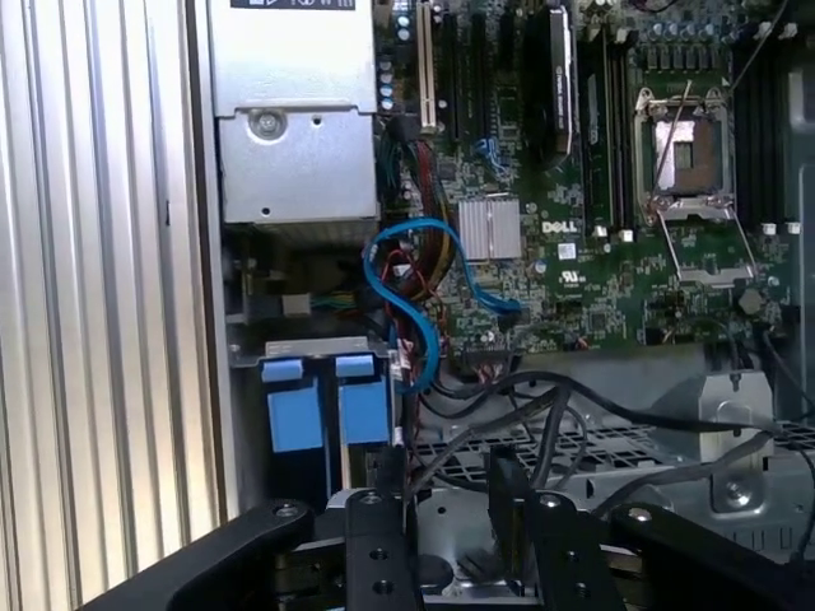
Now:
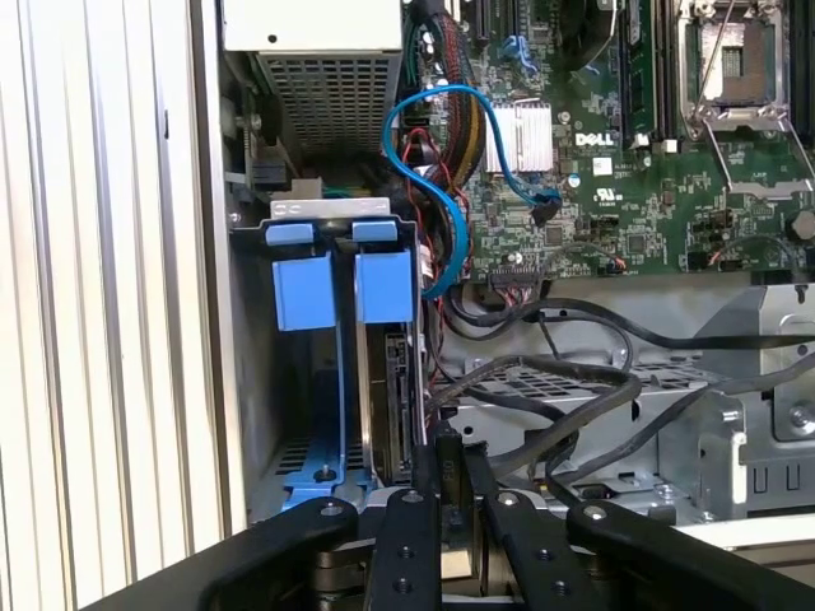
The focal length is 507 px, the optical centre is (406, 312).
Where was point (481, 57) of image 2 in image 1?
[456, 155]
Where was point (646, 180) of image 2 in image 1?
[606, 263]
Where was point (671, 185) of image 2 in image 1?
[630, 267]
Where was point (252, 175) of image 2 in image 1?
[249, 311]
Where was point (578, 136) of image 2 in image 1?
[545, 224]
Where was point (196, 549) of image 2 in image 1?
hidden
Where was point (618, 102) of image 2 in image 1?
[581, 193]
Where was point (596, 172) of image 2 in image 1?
[561, 256]
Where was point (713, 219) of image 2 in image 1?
[668, 297]
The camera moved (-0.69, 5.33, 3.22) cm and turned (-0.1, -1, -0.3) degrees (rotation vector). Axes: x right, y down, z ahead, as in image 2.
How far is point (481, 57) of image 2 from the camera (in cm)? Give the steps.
Match in image 1: (456, 155)
Lens distortion: small
With the camera's turn undone = (456, 155) rotated by (0.1, 1, 0.3) degrees = (466, 154)
Disparity in y = 154 − 57 = 97 px
Pixels from centre = 154 − 312 = -158 px
Depth = (focal length × move down − pixels from centre × move ahead) ÷ disparity = (507 × 5.33 − (-158) × 3.22) ÷ 97 = (2702.31 − (-508.76)) ÷ 97 = 3211.07 ÷ 97 = 33.1 cm
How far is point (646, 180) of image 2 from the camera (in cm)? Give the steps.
Match in image 1: (606, 263)
Lens distortion: small
With the camera's turn undone = (606, 263) rotated by (0.1, 1, 0.3) degrees = (617, 263)
Disparity in y = 263 − 180 = 83 px
Pixels from centre = 263 − 312 = -49 px
Depth = (focal length × move down − pixels from centre × move ahead) ÷ disparity = (507 × 5.33 − (-49) × 3.22) ÷ 83 = (2702.31 − (-157.78)) ÷ 83 = 2860.09 ÷ 83 = 34.5 cm
